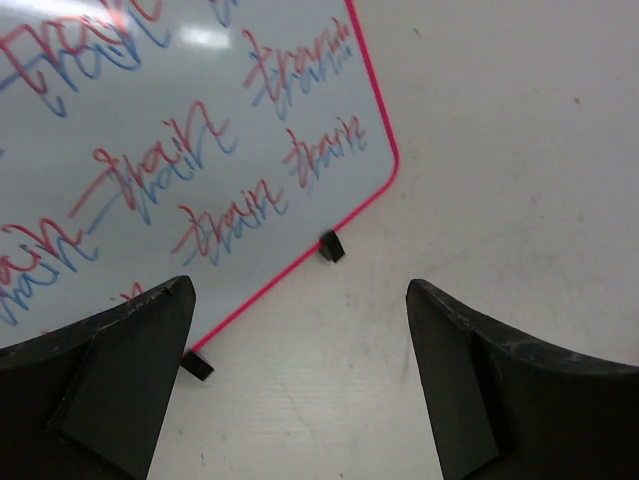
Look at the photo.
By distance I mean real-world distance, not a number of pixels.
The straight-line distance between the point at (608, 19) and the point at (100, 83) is 57cm.
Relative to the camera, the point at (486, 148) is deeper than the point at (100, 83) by 21cm.
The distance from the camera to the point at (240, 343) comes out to 34cm.
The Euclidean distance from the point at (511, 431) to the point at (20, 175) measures 24cm.
